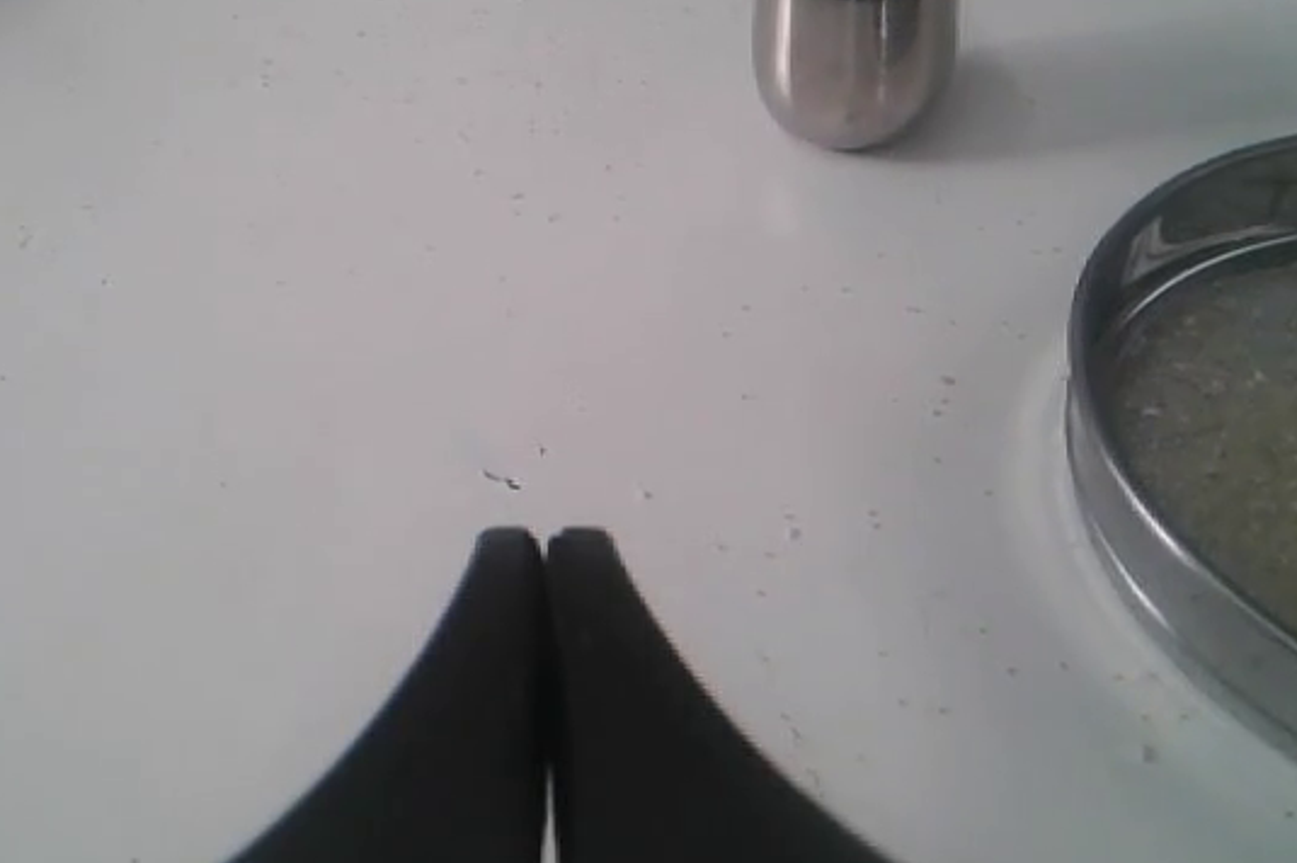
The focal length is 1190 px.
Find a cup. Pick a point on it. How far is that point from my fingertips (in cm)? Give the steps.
Where the fingertips would meet: pixel (541, 615), depth ~ 12.0 cm
Cup: pixel (856, 18), depth ~ 42.0 cm
Ahead = object depth - fingertip depth = 42.0 - 12.0 = 30.0 cm
Right of the fingertips ~ 11.5 cm
Down from the fingertips ~ -13.0 cm
Total distance = sqrt(ahead**2 + right**2 + down**2) = sqrt(30.0**2 + 11.5**2 + (-13.0)**2) = 34.7 cm
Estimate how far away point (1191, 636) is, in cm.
28.1
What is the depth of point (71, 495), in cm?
39.0
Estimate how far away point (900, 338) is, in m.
0.39
